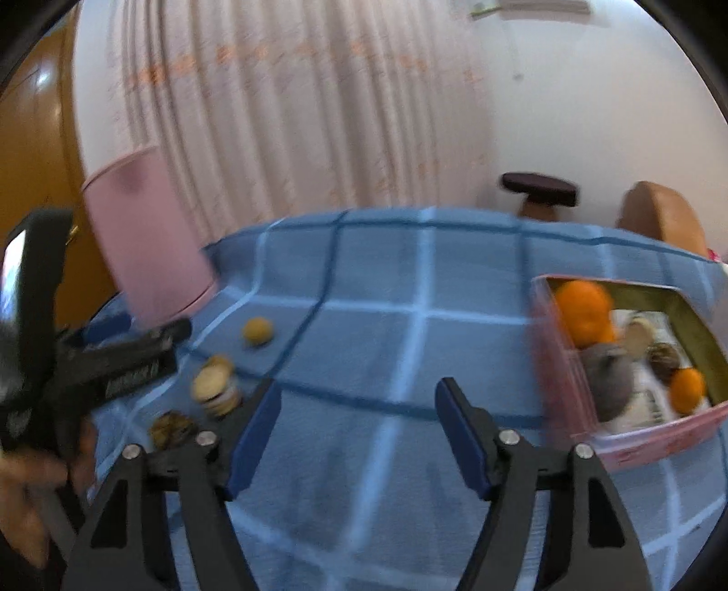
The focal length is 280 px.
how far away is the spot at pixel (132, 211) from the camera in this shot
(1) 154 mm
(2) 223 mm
2

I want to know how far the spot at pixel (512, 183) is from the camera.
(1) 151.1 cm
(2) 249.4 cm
1

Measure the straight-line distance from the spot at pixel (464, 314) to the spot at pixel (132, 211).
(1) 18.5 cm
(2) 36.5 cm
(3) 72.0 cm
2

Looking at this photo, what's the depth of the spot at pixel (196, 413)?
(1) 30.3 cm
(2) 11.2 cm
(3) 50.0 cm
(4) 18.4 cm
4

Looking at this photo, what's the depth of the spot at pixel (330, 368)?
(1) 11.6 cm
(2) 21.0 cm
2

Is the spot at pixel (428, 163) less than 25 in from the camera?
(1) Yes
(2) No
2

